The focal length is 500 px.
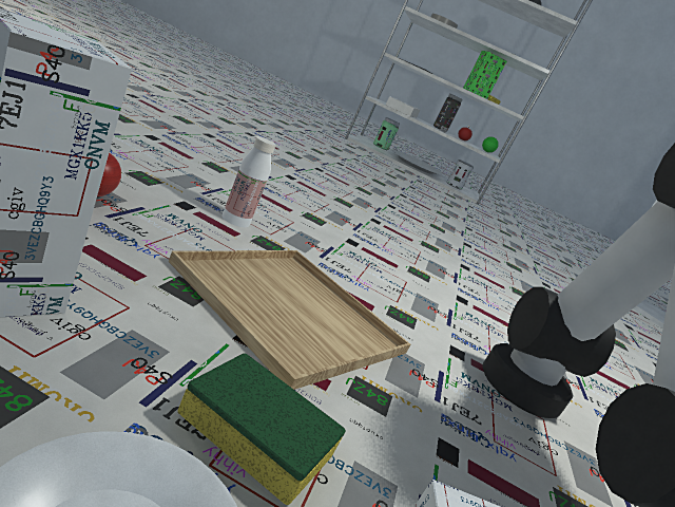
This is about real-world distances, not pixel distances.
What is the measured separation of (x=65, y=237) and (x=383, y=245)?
66.5 cm

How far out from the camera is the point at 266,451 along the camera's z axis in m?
0.338

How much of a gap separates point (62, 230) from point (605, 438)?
44.6 centimetres

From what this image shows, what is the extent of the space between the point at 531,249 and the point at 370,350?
4.000 ft

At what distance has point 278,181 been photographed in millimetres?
1076

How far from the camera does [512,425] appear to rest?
0.566 metres

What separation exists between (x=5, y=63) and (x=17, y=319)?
0.637ft

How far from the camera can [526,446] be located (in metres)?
0.539

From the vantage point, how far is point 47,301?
0.401 m

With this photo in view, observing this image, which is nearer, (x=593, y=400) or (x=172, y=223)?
(x=172, y=223)

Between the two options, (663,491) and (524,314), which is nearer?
(663,491)

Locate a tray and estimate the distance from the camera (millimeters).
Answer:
[289, 313], 573 millimeters

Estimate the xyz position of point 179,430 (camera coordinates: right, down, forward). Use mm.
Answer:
(-114, 127, 359)

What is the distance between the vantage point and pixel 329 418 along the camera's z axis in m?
0.392

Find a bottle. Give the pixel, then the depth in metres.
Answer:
(249, 184), 0.725 metres

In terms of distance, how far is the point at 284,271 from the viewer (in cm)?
66.7

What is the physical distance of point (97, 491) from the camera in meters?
0.289

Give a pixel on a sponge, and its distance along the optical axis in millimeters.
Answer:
(262, 425), 355 millimeters

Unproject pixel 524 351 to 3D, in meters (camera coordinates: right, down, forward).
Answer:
(0.228, 0.119, 0.607)

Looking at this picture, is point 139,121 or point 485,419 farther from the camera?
point 139,121
